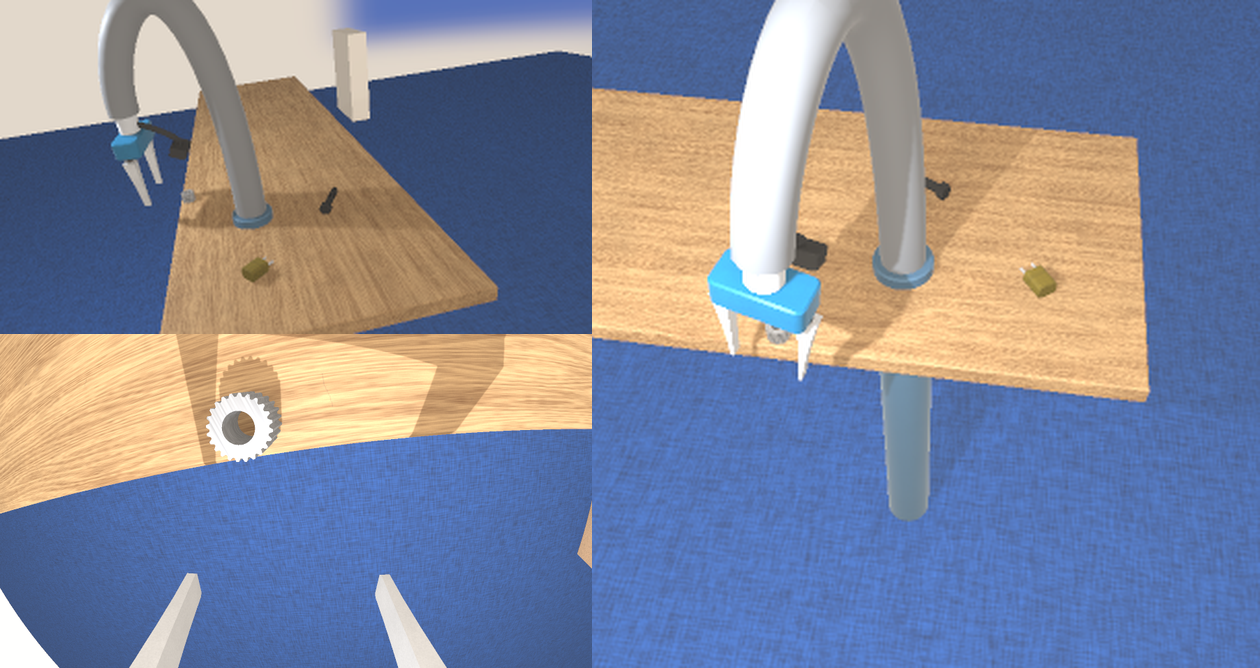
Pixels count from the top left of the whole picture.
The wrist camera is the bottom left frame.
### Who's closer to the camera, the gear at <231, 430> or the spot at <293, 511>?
gear at <231, 430>

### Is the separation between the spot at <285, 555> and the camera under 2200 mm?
yes

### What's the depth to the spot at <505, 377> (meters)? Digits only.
0.111

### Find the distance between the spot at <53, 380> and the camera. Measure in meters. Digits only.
0.141

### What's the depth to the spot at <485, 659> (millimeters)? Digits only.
1303

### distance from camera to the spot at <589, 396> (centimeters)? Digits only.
10.1

